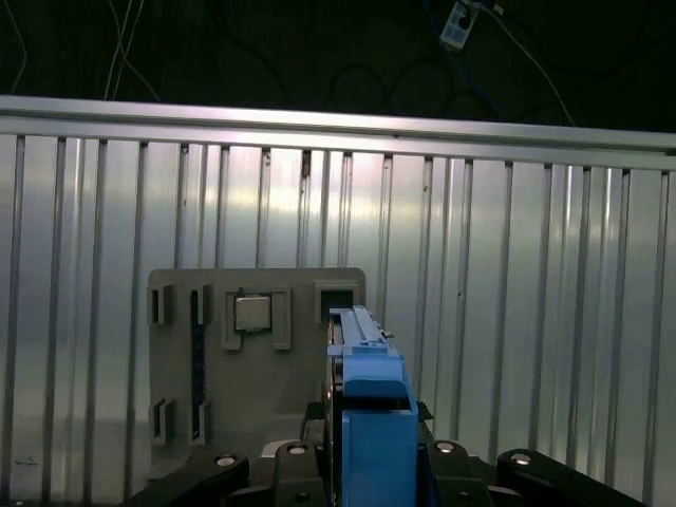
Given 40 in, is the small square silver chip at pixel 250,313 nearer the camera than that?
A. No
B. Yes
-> B
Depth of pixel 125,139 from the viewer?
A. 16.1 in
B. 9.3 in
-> A
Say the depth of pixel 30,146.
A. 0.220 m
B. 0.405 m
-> B
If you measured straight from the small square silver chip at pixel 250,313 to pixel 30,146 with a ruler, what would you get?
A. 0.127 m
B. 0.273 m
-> B
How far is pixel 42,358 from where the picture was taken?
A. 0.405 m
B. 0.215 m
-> A
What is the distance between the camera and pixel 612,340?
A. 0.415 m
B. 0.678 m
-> A
